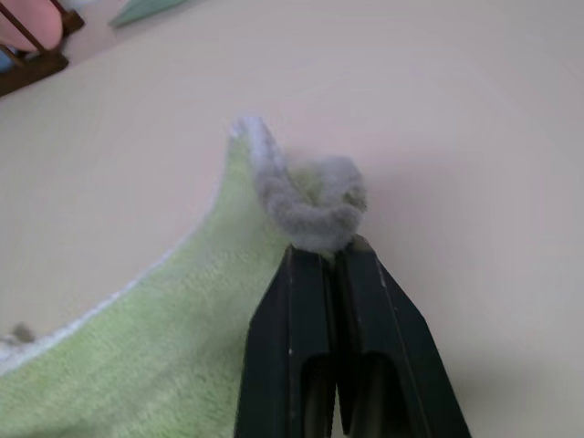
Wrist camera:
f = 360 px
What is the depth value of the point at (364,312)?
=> ~64 millimeters
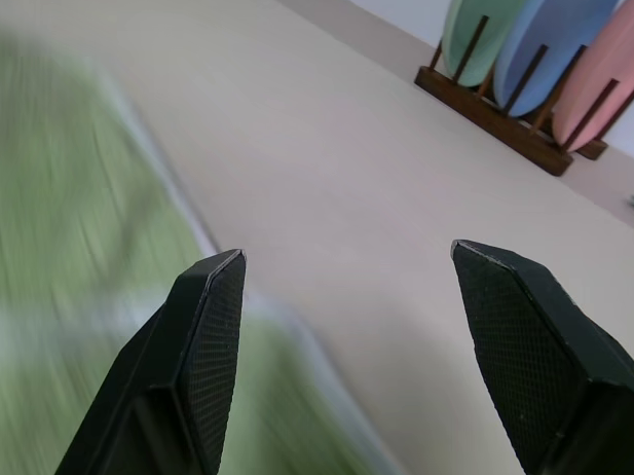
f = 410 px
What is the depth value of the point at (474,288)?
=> ~92 millimeters
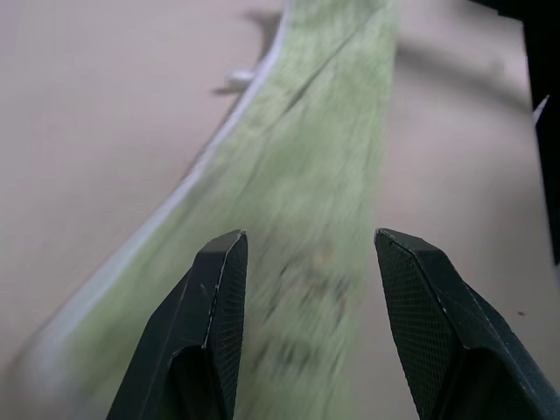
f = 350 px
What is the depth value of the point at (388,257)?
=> ~94 millimeters
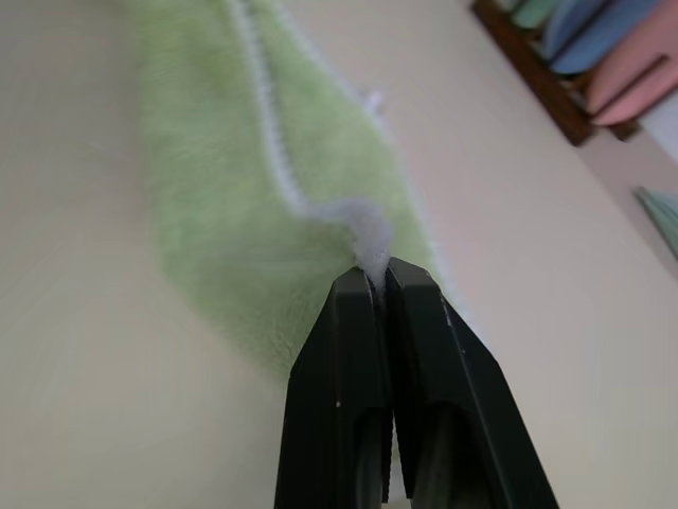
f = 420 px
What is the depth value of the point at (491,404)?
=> ~60 millimeters
